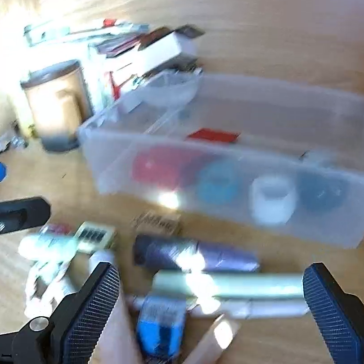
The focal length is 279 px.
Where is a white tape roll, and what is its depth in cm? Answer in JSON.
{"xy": [272, 199], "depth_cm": 19.9}
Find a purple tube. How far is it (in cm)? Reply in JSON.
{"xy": [214, 254], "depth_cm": 18.5}
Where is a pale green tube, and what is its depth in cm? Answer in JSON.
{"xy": [246, 285], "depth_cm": 17.4}
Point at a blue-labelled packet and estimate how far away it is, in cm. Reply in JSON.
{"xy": [160, 324], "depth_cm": 15.3}
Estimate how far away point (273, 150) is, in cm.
30.9
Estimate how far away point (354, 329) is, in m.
0.065
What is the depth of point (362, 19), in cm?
28.0
